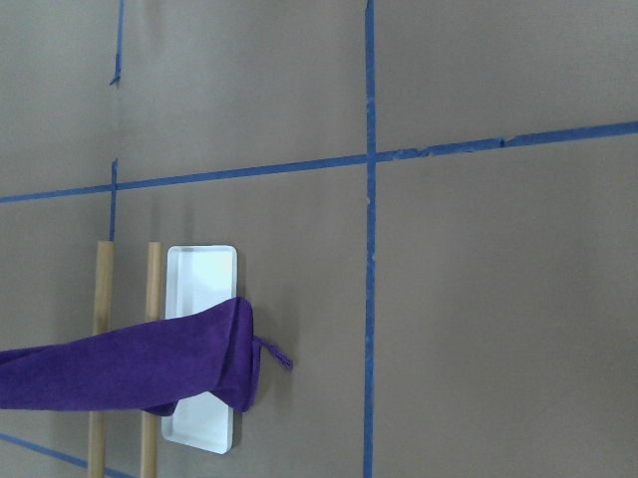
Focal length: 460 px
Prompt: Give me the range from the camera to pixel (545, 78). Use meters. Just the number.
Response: 0.405

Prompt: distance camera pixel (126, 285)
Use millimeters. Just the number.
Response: 651

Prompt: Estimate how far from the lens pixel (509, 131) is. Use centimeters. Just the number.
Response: 41.7

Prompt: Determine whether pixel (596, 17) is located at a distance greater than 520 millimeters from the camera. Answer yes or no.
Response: no

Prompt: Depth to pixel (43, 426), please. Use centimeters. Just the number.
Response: 72.4

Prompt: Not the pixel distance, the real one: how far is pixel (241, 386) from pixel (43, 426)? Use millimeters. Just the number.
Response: 436

